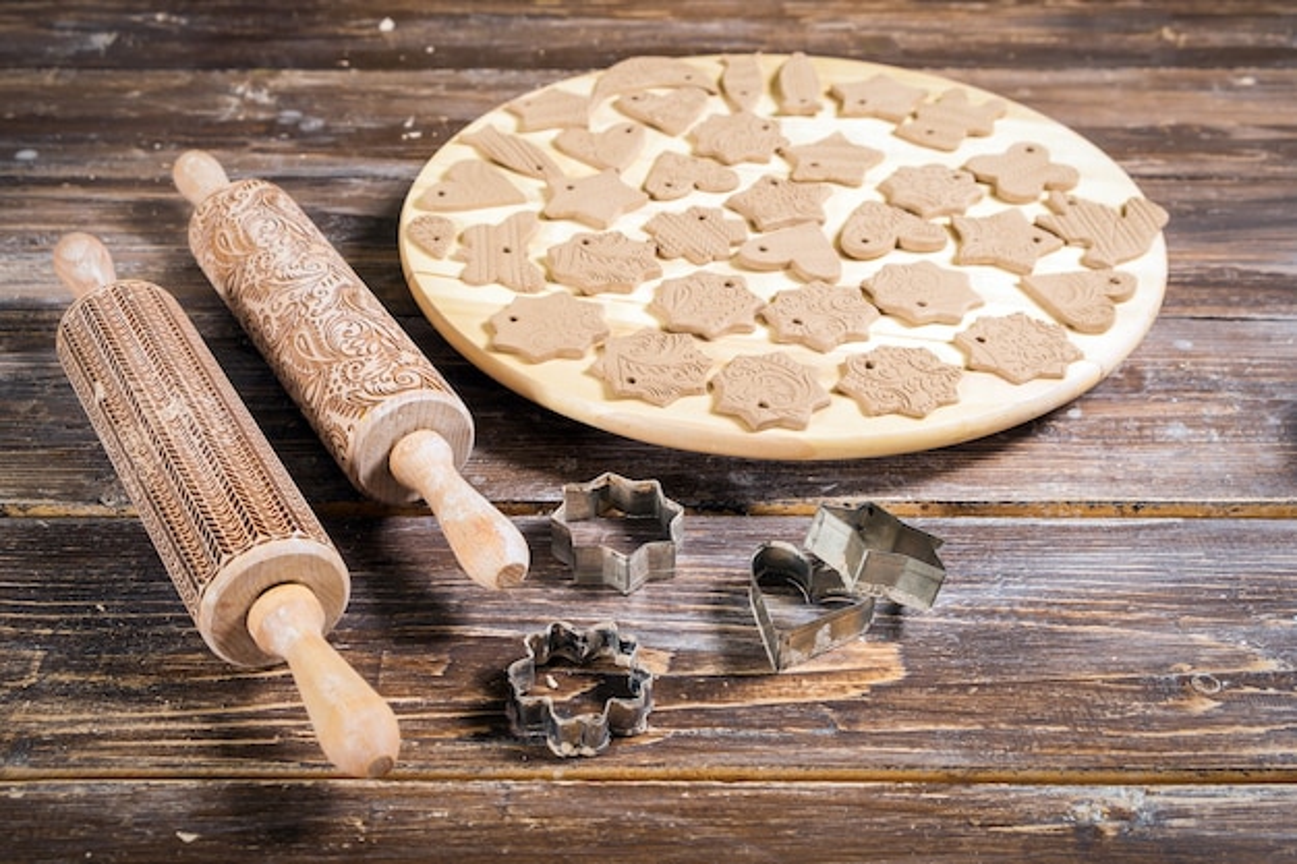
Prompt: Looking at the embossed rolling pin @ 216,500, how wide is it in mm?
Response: 63

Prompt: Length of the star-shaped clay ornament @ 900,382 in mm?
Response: 56

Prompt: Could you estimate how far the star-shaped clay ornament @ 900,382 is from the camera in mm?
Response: 1066

